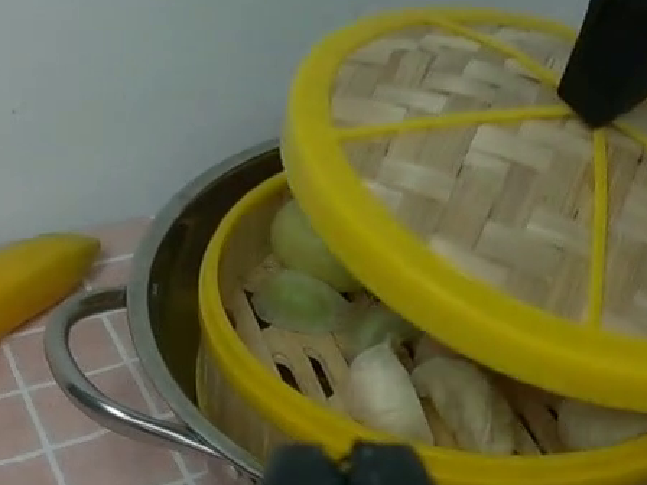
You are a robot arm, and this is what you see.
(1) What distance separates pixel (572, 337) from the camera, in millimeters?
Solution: 411 millimeters or so.
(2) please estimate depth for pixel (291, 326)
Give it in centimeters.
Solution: 53.1 centimeters from the camera.
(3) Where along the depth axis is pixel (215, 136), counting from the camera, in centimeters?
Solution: Roughly 67.6 centimeters from the viewpoint.
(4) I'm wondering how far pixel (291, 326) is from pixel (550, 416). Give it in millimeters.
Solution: Looks like 116 millimeters.
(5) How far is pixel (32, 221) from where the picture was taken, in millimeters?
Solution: Looks like 662 millimeters.
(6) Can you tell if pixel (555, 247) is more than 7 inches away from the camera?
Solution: yes
